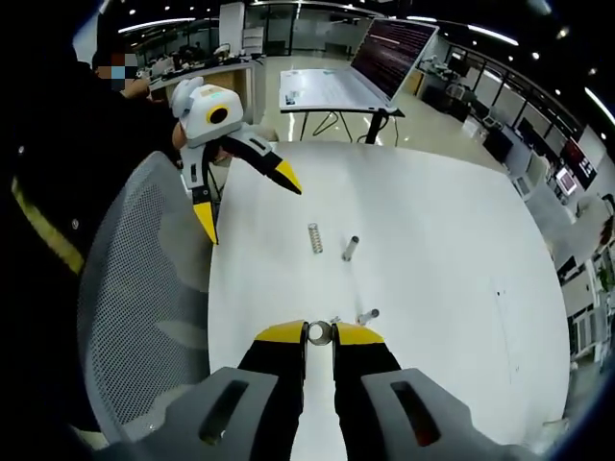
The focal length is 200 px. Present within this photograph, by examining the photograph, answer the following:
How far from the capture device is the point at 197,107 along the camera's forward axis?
0.156m

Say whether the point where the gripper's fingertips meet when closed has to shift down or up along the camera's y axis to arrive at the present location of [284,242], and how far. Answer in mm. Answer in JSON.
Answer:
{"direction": "up", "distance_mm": 47}

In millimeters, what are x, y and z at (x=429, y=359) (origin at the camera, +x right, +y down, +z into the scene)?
(183, 204, 244)

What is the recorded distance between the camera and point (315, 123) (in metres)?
2.142

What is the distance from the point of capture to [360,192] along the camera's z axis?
16.61 inches

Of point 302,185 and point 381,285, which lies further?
point 302,185

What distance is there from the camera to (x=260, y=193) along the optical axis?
1.289ft

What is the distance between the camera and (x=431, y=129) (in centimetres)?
269.0

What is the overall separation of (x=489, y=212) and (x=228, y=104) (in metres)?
0.706

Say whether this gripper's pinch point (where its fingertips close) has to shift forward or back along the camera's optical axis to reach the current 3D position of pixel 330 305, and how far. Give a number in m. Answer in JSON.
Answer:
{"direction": "forward", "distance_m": 0.162}

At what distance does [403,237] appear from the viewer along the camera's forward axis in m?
0.369

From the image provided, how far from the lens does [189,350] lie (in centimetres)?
22.8

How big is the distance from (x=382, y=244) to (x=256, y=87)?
2073 millimetres

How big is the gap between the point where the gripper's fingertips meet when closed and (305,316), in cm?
16.1

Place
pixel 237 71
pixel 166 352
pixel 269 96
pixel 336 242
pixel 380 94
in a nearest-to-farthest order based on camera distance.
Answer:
pixel 166 352, pixel 336 242, pixel 380 94, pixel 237 71, pixel 269 96

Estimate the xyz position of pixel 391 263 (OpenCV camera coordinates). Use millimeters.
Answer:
(133, 52, 336)

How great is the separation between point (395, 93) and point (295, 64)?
4950 mm

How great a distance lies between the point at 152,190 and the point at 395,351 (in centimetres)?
43.0

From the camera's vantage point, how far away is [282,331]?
95 millimetres

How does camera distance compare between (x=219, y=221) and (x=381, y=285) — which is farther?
(x=219, y=221)

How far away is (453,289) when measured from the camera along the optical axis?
316mm

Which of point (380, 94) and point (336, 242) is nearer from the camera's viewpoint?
point (336, 242)

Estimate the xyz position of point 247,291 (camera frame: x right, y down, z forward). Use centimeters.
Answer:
(-10.3, 8.7, 28.6)

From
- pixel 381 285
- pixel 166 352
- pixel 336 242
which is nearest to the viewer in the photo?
pixel 166 352

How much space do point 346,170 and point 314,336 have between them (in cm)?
40.8

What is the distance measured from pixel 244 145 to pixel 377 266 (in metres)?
0.277

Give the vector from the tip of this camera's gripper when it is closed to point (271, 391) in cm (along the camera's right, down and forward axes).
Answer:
(-1.8, -1.2, -7.7)
